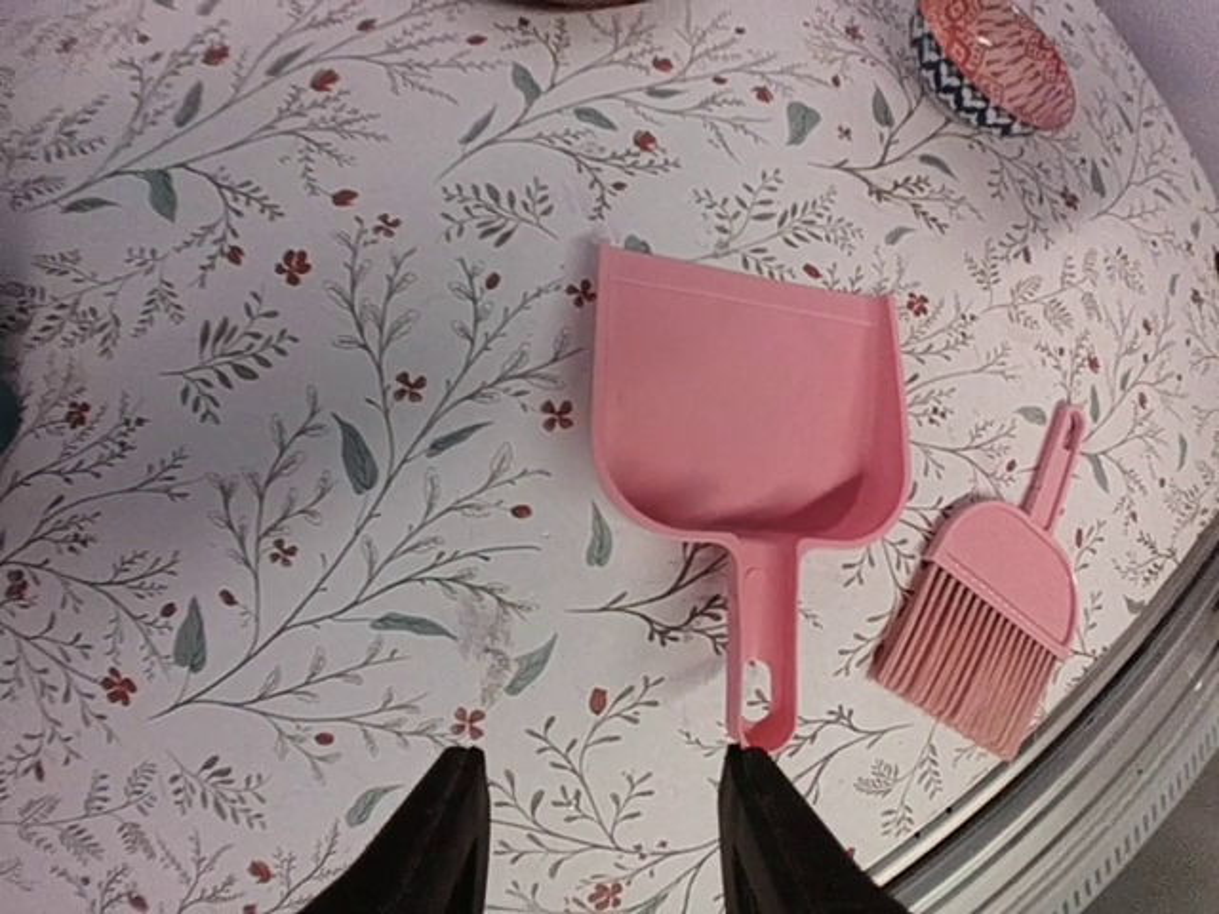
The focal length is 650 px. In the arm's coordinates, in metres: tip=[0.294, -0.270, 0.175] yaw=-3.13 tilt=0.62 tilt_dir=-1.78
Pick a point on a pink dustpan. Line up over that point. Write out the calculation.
Pink dustpan: at (751, 400)
Spot straight below the gripper: (545, 639)
Error right in the image ~ 0.088 m
Error up in the image ~ 0.100 m
Image right, in the arm's axes = (cos(yaw), sin(yaw)) = (cos(-3.13), sin(-3.13)) = (-1.000, -0.012)
Image up, in the arm's axes = (-sin(yaw), cos(yaw)) = (0.012, -1.000)
Move = error right * image right + error up * image up = 0.088 * (-1.000, -0.012) + 0.100 * (0.012, -1.000) = (-0.087, -0.101) m
New position = tip + move = (0.294, -0.270) + (-0.087, -0.101) = (0.207, -0.371) m
Distance to move = sqrt((-0.087)**2 + (-0.101)**2) = 0.133 m
Lined up before moving (within 0.02 m)? 0.133 >= 0.02, so no
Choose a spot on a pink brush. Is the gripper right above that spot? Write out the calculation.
Pink brush: at (972, 652)
Spot straight below the gripper: (545, 639)
Error right in the image ~ 0.210 m
Error up in the image ~ -0.021 m
Image right, in the arm's axes = (cos(yaw), sin(yaw)) = (cos(-3.13), sin(-3.13)) = (-1.000, -0.012)
Image up, in the arm's axes = (-sin(yaw), cos(yaw)) = (0.012, -1.000)
Move = error right * image right + error up * image up = 0.210 * (-1.000, -0.012) + (-0.021) * (0.012, -1.000) = (-0.210, 0.018) m
New position = tip + move = (0.294, -0.270) + (-0.210, 0.018) = (0.084, -0.252) m
Distance to move = sqrt((-0.210)**2 + 0.018**2) = 0.211 m
Lined up (within 0.02 m)? 0.211 >= 0.02, so no
